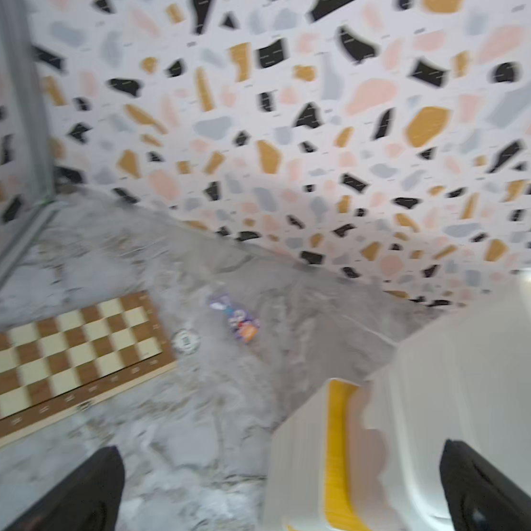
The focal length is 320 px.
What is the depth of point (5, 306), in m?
0.448
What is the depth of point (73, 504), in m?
0.073
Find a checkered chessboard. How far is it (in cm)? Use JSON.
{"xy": [12, 377], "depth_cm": 37.9}
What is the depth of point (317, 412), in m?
0.343
